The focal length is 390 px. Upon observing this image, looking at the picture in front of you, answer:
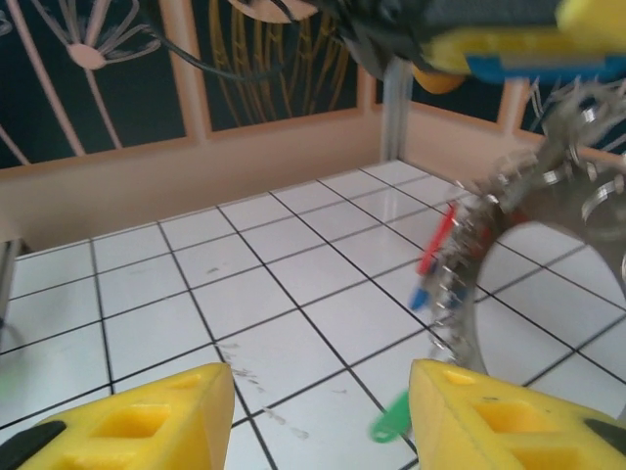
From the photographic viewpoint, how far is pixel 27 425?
1.069ft

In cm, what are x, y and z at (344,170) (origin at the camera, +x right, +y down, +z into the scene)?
(6.9, -14.7, 83.6)

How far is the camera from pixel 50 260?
541 mm

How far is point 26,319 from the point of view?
0.44m

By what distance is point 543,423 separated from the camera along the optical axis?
6.4 cm

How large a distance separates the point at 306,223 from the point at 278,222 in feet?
0.15

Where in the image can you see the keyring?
[471, 295]

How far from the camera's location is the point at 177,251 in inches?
21.74

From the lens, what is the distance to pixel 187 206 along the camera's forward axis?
69.2cm

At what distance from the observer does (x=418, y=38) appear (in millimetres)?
116

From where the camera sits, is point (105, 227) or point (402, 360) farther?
point (105, 227)

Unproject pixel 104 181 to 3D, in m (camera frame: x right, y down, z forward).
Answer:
(-0.334, -0.092, 0.614)

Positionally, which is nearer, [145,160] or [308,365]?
[308,365]

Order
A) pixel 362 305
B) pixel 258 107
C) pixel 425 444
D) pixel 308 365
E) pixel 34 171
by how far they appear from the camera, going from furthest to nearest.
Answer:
pixel 258 107 → pixel 34 171 → pixel 362 305 → pixel 308 365 → pixel 425 444

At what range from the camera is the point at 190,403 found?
7.0 cm

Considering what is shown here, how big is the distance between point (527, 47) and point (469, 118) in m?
0.64

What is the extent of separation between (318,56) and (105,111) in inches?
14.81

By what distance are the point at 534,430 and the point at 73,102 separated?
2.167 ft
